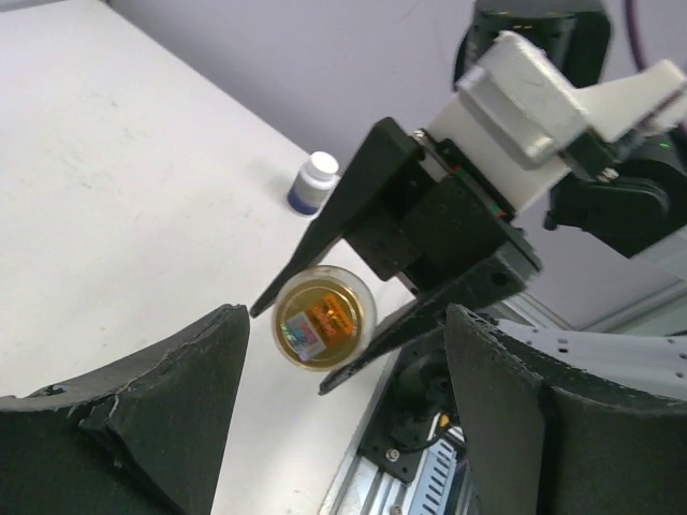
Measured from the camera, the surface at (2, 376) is 35.2 cm away.
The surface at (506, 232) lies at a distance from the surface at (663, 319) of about 61.5 cm.
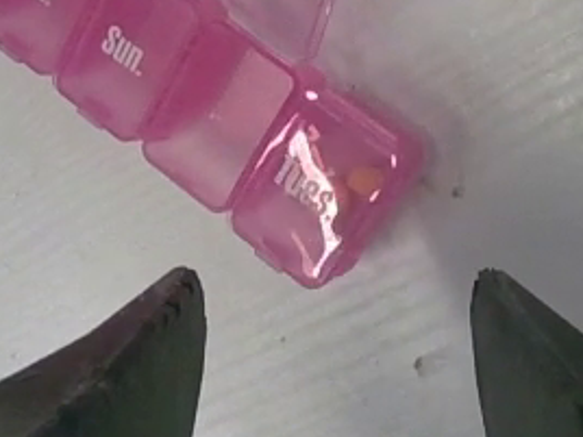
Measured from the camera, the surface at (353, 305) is 20.9 cm away.
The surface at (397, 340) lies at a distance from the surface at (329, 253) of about 3.5 cm.
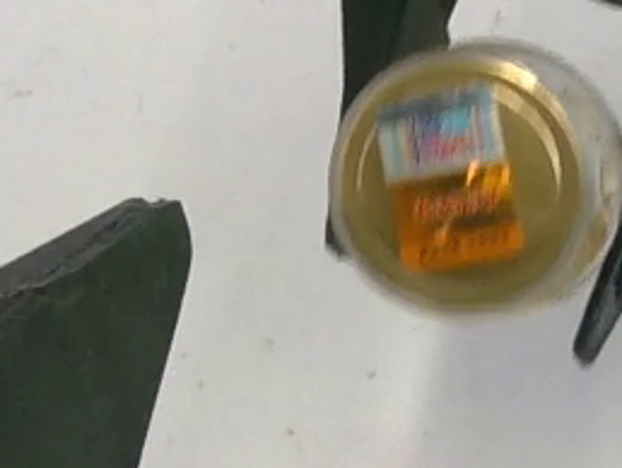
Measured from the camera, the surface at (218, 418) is 44.4 cm away.
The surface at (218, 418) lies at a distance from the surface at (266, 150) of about 13.5 cm.
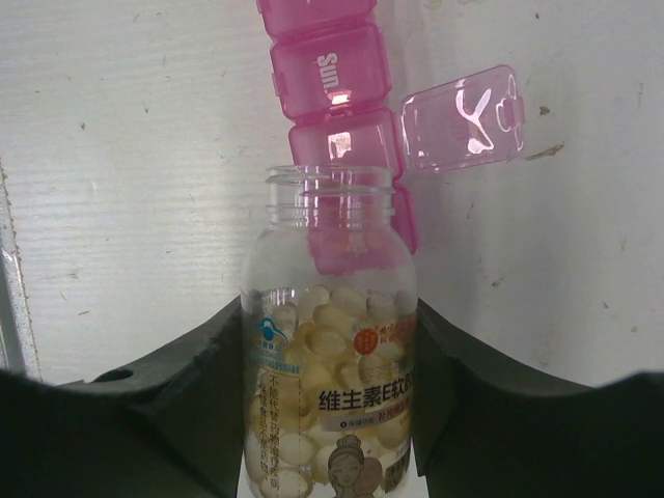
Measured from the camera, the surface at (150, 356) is 8.7 cm away.
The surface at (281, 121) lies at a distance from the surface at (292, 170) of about 6.7 cm.
